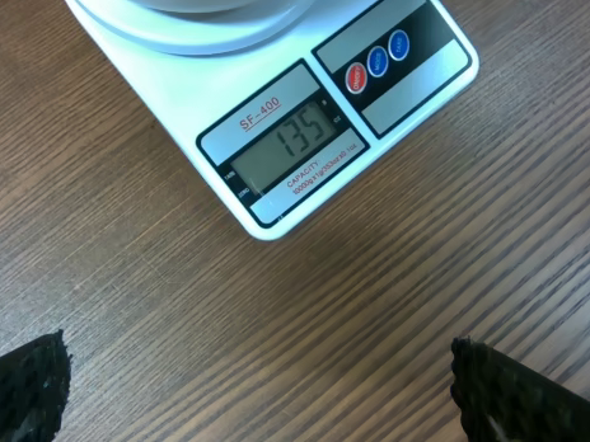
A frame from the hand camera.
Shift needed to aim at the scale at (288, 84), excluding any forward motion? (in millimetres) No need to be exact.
right by 8 millimeters; up by 41 millimeters

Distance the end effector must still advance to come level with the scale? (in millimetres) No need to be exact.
137 millimeters

